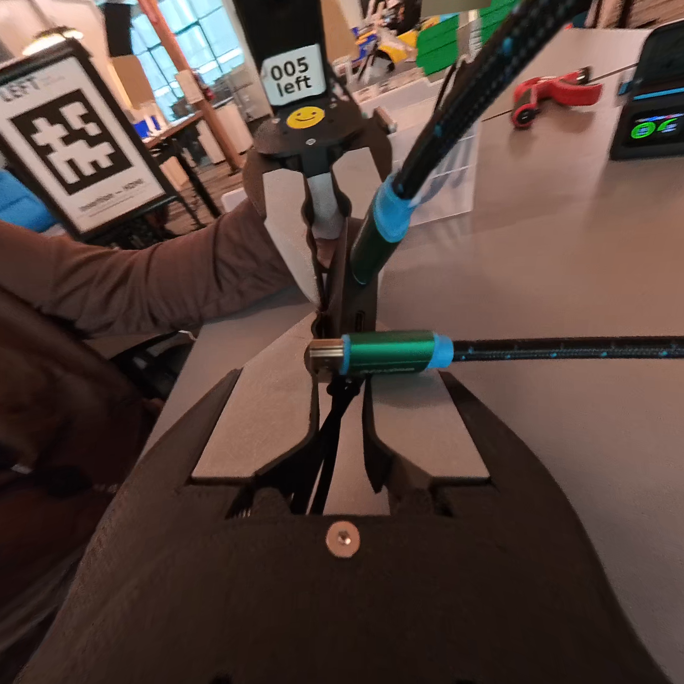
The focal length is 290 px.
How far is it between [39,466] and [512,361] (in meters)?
0.45

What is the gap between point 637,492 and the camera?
13.3cm

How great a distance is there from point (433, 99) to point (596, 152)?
217 mm

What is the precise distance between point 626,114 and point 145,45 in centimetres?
666.7

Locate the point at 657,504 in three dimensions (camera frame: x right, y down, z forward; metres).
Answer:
(0.141, 0.073, 0.128)

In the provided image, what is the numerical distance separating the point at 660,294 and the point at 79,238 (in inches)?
36.62

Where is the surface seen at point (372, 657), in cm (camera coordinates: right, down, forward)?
(0.4, 4.2, 3.8)

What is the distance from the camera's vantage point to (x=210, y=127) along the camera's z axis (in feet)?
13.95

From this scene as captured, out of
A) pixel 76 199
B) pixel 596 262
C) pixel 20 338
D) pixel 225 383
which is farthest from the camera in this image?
pixel 76 199

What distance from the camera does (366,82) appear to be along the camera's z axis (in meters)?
1.16

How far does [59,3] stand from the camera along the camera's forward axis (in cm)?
368.3

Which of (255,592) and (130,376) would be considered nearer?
(255,592)

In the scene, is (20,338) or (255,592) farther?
(20,338)

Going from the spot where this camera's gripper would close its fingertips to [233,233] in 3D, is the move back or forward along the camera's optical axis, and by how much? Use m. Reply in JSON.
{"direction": "forward", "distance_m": 0.158}

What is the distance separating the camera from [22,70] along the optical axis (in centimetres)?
54.2

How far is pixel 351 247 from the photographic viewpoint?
0.10 meters

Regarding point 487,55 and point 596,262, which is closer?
point 487,55

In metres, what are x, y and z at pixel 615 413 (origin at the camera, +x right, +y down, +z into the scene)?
(0.149, 0.039, 0.156)

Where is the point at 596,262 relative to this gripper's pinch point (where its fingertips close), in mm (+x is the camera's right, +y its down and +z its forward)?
(200, -48, 72)

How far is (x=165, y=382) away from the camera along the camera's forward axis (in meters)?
1.36

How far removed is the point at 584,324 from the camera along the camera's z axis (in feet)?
0.64

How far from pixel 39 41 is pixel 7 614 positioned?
7.415 ft

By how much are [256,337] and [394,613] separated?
28.5cm

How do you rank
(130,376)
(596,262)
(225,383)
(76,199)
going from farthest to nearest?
(76,199) → (130,376) → (596,262) → (225,383)

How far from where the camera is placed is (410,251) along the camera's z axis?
1.034 feet

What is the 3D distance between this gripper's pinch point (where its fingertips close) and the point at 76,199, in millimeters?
792

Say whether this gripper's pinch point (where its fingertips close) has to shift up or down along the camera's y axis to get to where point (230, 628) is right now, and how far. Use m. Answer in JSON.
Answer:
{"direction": "down", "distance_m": 0.054}
